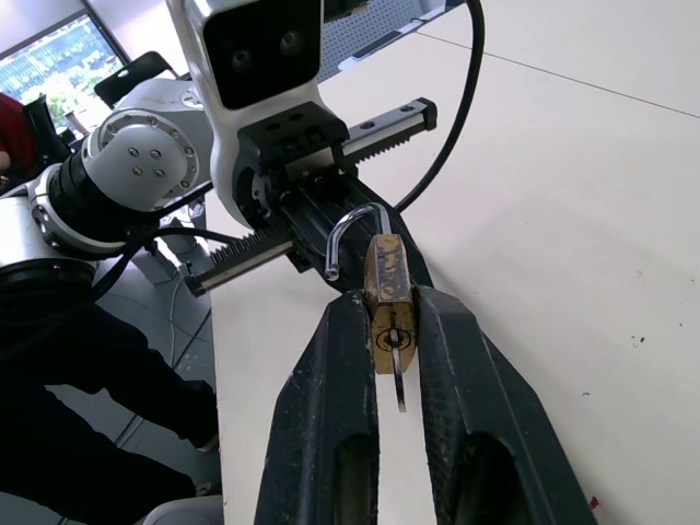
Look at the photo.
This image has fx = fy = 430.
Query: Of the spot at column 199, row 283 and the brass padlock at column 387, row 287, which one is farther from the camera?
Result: spot at column 199, row 283
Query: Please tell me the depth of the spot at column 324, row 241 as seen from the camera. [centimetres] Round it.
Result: 14
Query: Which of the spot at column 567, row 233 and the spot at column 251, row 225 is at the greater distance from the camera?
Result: spot at column 567, row 233
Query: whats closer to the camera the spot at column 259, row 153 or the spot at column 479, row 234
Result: spot at column 259, row 153
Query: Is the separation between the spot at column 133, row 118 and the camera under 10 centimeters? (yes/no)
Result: no
